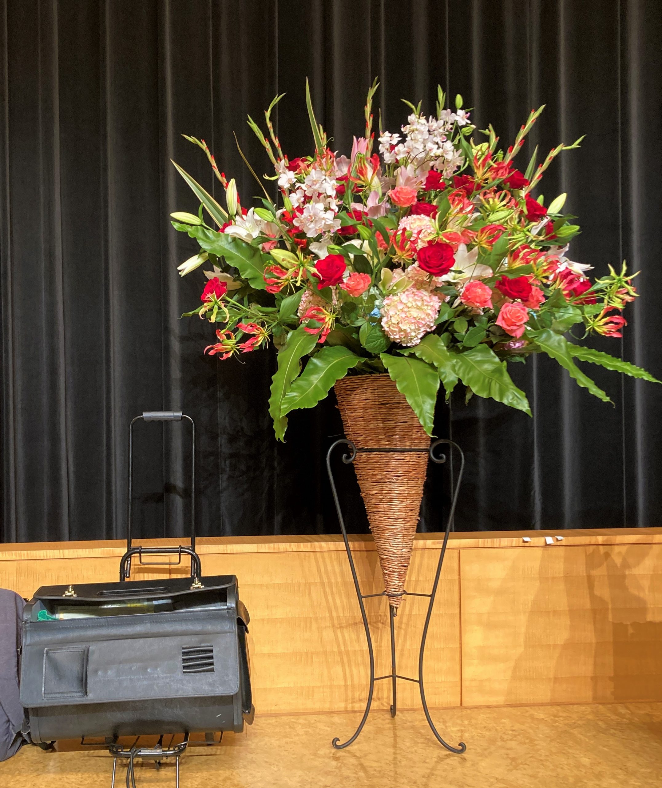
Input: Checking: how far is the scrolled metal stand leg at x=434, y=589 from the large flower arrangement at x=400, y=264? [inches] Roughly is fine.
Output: 28
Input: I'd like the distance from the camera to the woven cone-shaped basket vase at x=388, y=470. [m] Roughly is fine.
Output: 2.20
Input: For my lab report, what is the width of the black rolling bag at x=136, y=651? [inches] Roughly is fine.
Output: 20
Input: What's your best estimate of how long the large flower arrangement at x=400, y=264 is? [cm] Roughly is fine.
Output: 97
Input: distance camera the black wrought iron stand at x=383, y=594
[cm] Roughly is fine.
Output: 229
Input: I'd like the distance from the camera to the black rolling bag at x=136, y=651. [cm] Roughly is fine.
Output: 208
